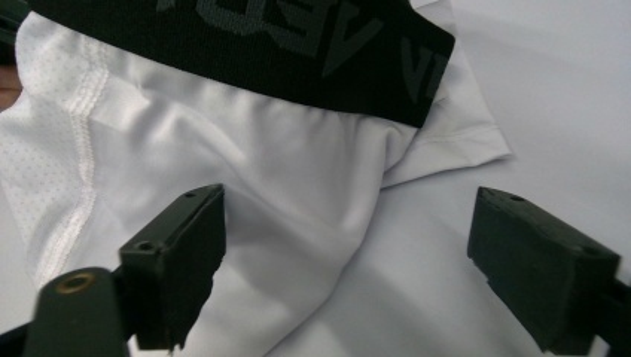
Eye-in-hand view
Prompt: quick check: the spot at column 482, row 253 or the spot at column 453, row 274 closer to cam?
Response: The spot at column 482, row 253, it seems.

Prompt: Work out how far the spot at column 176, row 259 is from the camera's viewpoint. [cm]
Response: 6.1 cm from the camera.

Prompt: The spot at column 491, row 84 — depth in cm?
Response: Roughly 13.9 cm.

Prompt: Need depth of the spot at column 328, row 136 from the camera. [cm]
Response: Roughly 9.8 cm.

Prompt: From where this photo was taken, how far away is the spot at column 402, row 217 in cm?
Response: The camera is 12.0 cm from the spot at column 402, row 217.

